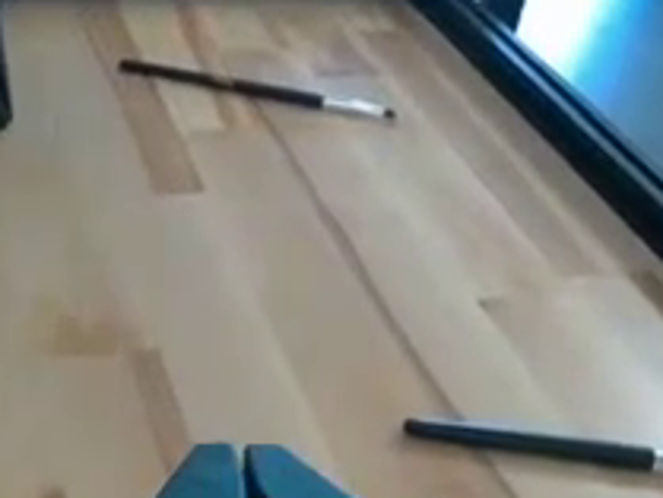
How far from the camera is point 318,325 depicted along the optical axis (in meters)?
0.389

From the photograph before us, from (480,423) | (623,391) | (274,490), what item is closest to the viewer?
(274,490)

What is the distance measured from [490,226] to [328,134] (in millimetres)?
92

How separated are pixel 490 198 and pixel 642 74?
2.377 m

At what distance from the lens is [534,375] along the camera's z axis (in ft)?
1.277

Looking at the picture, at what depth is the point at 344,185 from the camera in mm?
472

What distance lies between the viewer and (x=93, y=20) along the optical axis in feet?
1.852

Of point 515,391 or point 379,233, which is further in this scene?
point 379,233

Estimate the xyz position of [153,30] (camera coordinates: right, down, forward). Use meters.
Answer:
(-0.098, -0.119, 0.565)

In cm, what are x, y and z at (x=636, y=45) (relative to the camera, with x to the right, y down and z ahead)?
(76.4, -51.6, 285.3)

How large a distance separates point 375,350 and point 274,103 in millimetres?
182

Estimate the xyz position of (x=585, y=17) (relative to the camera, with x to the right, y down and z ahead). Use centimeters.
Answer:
(66.1, -61.5, 295.9)

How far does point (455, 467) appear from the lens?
13.52 inches

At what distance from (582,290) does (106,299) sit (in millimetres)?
193

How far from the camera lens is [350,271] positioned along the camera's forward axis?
420mm

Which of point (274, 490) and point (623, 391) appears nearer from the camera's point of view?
point (274, 490)

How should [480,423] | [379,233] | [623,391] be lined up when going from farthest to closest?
[379,233] → [623,391] → [480,423]

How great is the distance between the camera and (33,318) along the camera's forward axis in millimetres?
360

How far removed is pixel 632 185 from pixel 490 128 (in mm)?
82

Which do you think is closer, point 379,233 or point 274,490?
point 274,490

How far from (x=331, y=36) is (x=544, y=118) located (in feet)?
0.431

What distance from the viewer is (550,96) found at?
54.3cm

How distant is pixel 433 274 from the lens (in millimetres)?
429
